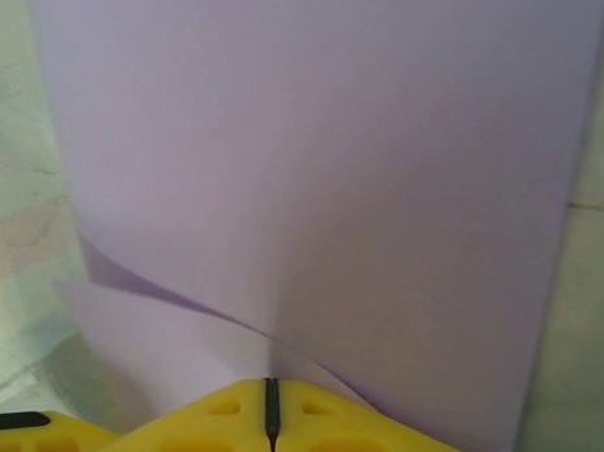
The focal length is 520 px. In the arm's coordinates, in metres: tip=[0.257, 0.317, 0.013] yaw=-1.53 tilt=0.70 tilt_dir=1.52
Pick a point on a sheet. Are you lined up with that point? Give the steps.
Sheet: at (351, 133)
Spot straight below the gripper: (285, 398)
Error right in the picture ≈ 0.012 m
Error up in the picture ≈ 0.052 m
Picture right, in the arm's axes = (cos(yaw), sin(yaw)) = (cos(-1.53), sin(-1.53)) = (0.041, -0.999)
Picture up, in the arm's axes = (-sin(yaw), cos(yaw)) = (0.999, 0.041)
Move = error right × picture right + error up × picture up = 0.012 × (0.041, -0.999) + 0.052 × (0.999, 0.041) = (0.052, -0.010) m
New position = tip + move = (0.257, 0.317) + (0.052, -0.010) = (0.309, 0.307) m
Distance to move = √(0.052² + (-0.010)²) = 0.053 m
Lined up (within 0.02 m)? 0.053 ≥ 0.02, so no
